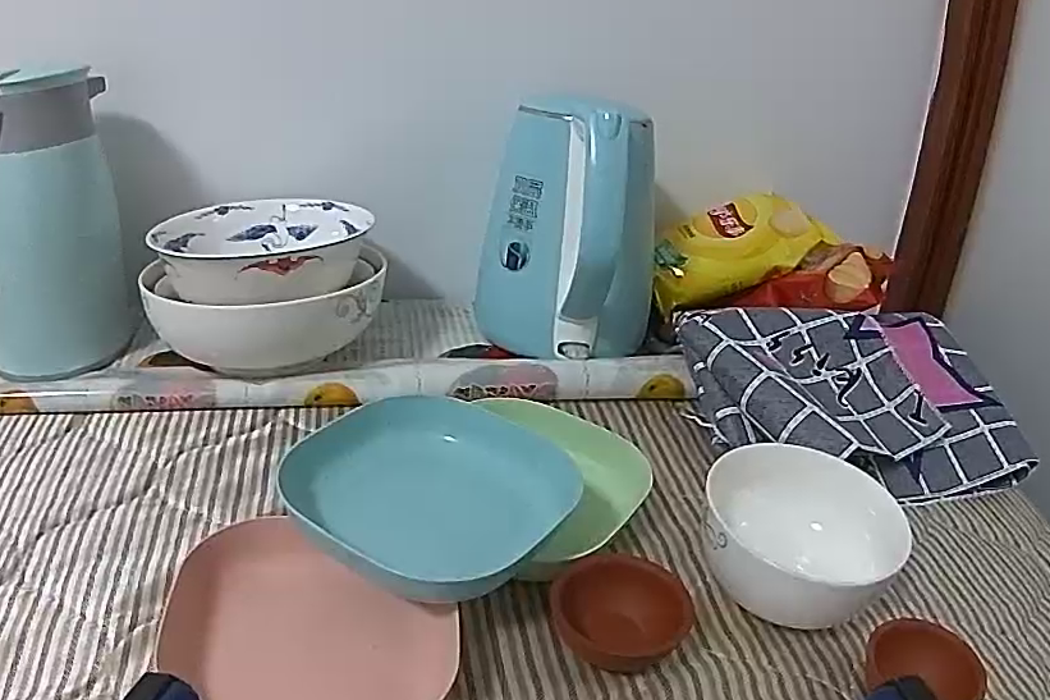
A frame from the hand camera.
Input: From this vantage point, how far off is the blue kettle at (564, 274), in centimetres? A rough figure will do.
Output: 57
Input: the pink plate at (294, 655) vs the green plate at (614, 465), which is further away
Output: green plate
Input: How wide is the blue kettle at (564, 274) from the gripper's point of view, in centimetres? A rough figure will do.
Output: 13
